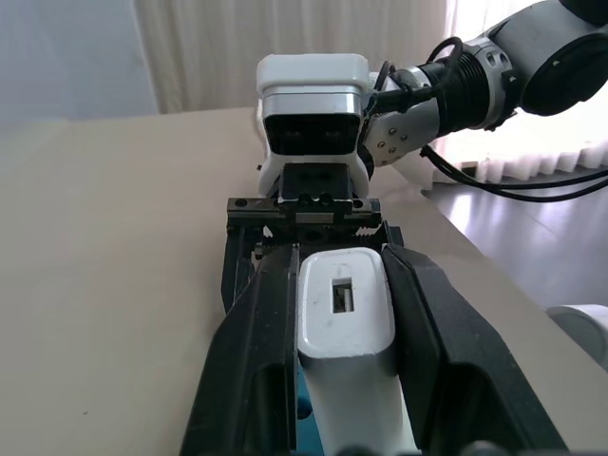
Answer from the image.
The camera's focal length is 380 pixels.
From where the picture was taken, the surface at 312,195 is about 18.2 centimetres away.
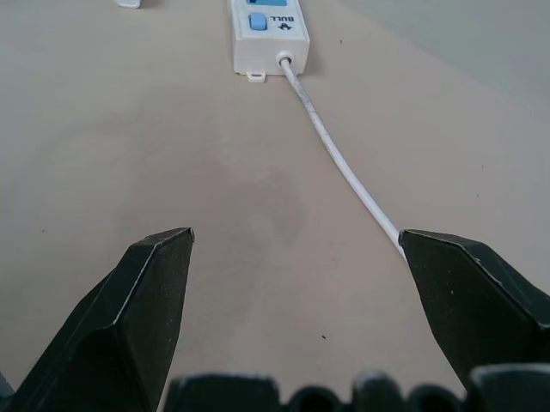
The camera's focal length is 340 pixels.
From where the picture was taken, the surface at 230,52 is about 29.4 centimetres away.
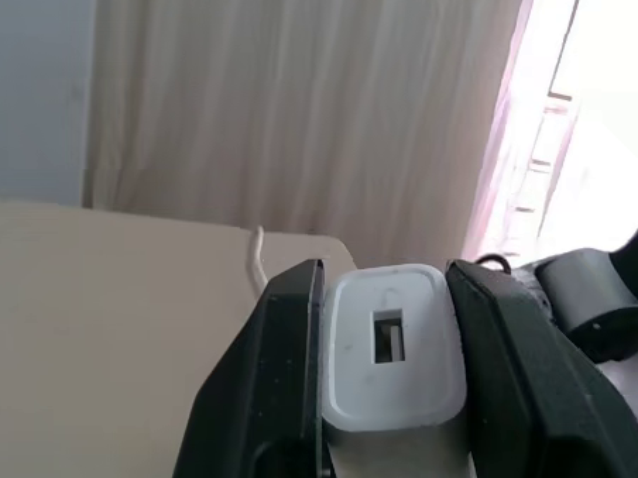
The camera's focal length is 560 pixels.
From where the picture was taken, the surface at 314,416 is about 6.4 centimetres away.
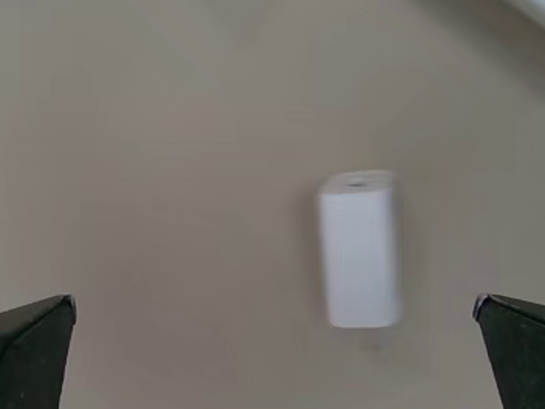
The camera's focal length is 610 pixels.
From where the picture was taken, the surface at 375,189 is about 17.6 centimetres away.
